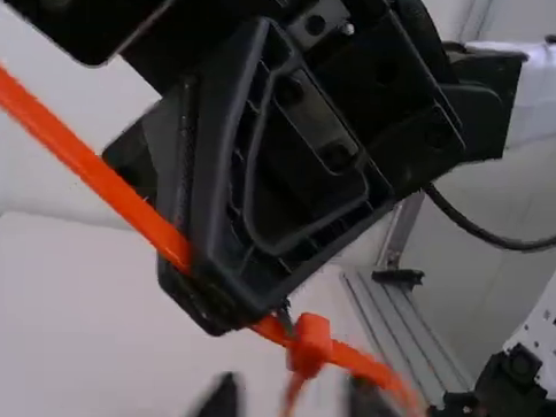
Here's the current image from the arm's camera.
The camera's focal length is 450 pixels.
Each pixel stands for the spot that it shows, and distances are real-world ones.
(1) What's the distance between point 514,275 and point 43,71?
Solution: 111.8 cm
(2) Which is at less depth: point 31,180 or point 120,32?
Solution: point 120,32
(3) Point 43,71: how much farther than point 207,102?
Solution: 69.7 cm
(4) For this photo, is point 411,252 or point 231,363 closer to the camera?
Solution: point 231,363
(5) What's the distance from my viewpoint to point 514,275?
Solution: 109.4 cm
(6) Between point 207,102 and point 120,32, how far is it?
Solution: 5.2 cm
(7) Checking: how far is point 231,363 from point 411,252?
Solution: 54.5 cm
